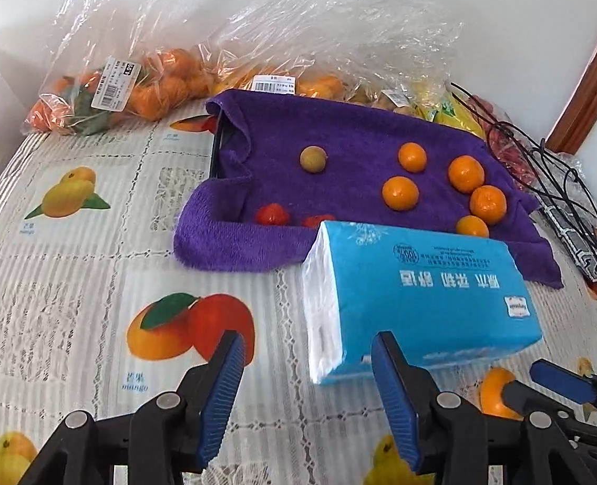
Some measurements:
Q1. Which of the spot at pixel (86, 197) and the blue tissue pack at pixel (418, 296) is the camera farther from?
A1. The spot at pixel (86, 197).

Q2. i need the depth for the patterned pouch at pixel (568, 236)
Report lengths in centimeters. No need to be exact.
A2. Around 33 centimeters.

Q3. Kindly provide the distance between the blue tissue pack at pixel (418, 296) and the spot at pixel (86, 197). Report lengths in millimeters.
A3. Around 273 millimeters.

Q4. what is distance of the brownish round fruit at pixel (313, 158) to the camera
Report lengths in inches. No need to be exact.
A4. Around 12 inches.

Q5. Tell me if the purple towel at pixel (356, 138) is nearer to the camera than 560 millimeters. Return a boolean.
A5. True

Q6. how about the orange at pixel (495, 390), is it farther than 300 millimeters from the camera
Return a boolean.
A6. False

